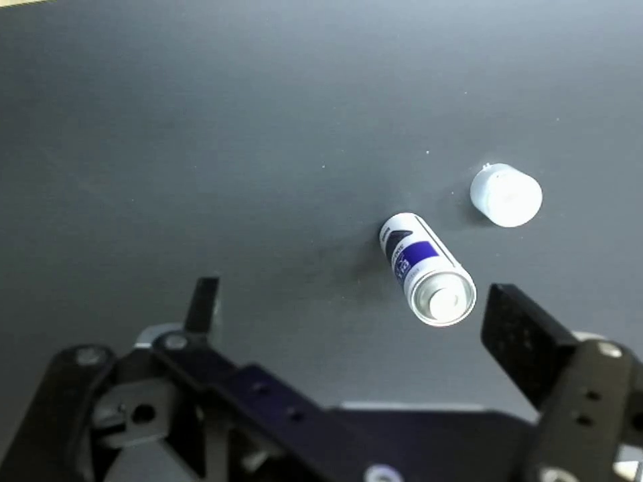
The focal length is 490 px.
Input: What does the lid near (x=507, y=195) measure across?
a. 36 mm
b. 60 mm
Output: b
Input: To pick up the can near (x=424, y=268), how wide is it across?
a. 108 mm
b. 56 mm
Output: b
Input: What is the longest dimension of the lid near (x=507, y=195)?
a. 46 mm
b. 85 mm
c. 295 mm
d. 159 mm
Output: b
